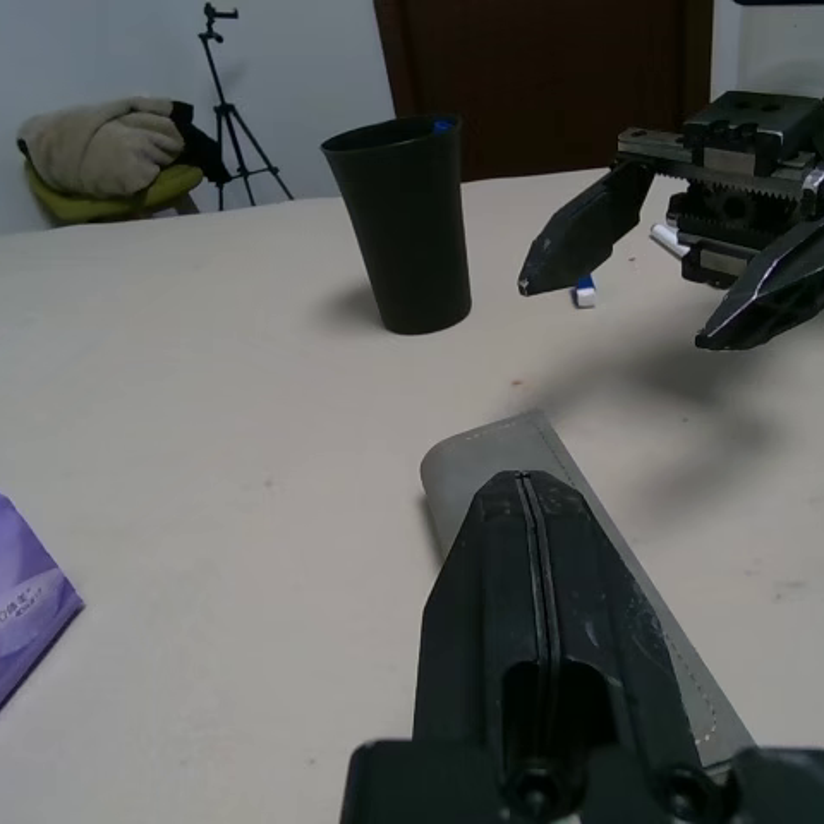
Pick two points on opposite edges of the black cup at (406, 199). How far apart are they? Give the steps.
True size ≈ 13.1 cm
Endpoints: (388, 123), (439, 328)
Size in pixels = √((439 - 388)² + (328 - 123)²) = 211 px
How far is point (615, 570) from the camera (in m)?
0.088
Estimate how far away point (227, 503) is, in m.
0.306
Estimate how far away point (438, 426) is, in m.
0.329
